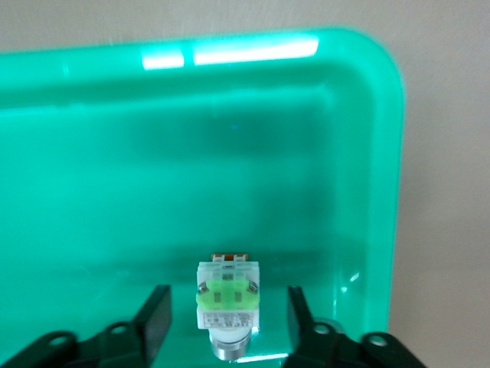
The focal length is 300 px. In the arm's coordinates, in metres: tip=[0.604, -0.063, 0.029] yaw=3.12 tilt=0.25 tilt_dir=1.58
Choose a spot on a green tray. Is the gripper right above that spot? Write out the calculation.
Green tray: at (154, 156)
Going straight down, the gripper lands at: (228, 298)
Error right in the picture ≈ -0.043 m
Error up in the picture ≈ 0.073 m
Picture right, in the arm's axes = (cos(yaw), sin(yaw)) = (cos(3.12), sin(3.12)) = (-1.000, 0.022)
Picture up, in the arm's axes = (-sin(yaw), cos(yaw)) = (-0.022, -1.000)
Move = error right * picture right + error up * picture up = -0.043 * (-1.000, 0.022) + 0.073 * (-0.022, -1.000) = (0.041, -0.074) m
New position = tip + move = (0.604, -0.063) + (0.041, -0.074) = (0.645, -0.137) m
Distance to move = sqrt(0.041^2 + (-0.074)^2) = 0.085 m
Lined up (within 0.02 m)? 0.085 >= 0.02, so no
